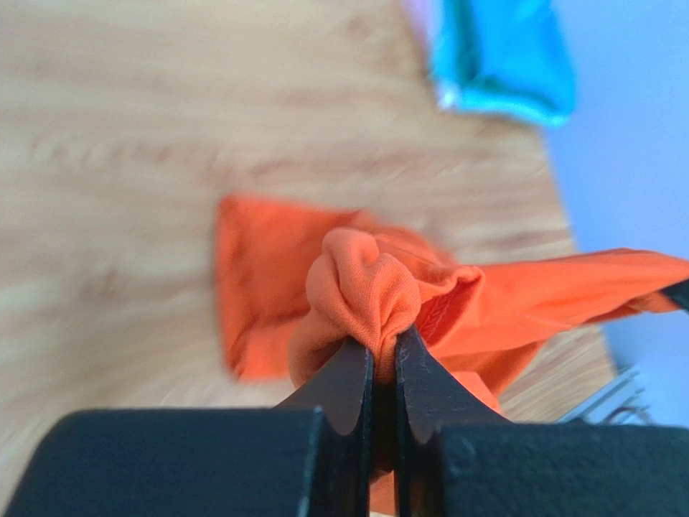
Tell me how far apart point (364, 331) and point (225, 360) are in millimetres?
297

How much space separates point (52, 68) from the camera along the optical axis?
37.1 cm

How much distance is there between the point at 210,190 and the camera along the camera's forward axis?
0.415 metres

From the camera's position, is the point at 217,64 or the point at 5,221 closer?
the point at 5,221

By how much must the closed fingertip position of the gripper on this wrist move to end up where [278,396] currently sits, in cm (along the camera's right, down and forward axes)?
(-6.8, 9.6, 25.3)

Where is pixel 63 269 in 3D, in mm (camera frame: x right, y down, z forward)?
(-193, 8, 340)

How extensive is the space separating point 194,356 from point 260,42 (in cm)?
32.0

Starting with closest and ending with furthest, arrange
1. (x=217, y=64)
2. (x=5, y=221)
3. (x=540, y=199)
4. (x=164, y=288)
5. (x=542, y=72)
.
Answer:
(x=5, y=221)
(x=164, y=288)
(x=217, y=64)
(x=542, y=72)
(x=540, y=199)

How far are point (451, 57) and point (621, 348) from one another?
0.579m

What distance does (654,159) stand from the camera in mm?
702

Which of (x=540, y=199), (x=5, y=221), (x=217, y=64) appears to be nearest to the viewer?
(x=5, y=221)

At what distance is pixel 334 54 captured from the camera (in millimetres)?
542

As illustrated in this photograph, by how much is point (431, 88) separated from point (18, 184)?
48.5 centimetres

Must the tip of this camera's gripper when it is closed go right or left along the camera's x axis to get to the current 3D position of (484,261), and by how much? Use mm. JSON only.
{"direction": "right", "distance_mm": 173}

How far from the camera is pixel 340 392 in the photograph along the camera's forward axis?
0.084 meters

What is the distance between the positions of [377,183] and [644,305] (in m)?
0.308

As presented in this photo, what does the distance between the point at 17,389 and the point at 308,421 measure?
1.139 ft

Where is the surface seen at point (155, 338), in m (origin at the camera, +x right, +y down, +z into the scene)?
(-0.140, 0.060, 0.360)

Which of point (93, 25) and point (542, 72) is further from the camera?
point (542, 72)

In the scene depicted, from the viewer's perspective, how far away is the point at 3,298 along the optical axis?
0.317 meters

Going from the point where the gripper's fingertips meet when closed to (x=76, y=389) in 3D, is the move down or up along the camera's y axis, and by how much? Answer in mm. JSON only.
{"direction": "down", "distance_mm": 67}

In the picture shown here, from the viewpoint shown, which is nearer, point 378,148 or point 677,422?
point 378,148

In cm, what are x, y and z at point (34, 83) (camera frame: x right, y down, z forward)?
(-22.5, -12.8, 36.1)

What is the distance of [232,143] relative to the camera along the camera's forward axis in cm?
43.9

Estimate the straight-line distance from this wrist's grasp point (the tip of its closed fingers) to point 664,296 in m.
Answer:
0.245

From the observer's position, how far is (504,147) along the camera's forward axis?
0.701 m

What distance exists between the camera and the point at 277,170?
0.458m
